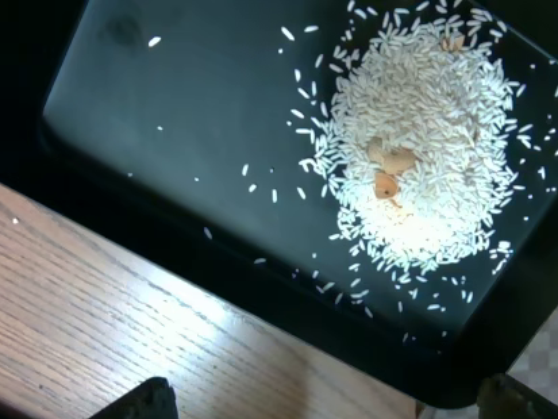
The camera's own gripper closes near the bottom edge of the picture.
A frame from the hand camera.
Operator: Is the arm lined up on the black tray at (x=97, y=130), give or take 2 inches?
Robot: no
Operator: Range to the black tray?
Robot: around 8.5 inches
